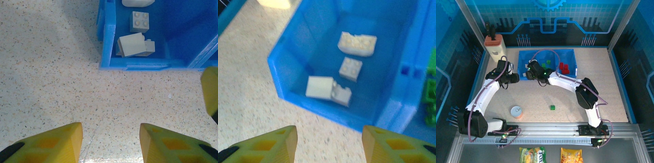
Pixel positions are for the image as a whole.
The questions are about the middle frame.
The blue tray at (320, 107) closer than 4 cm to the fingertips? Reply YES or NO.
NO

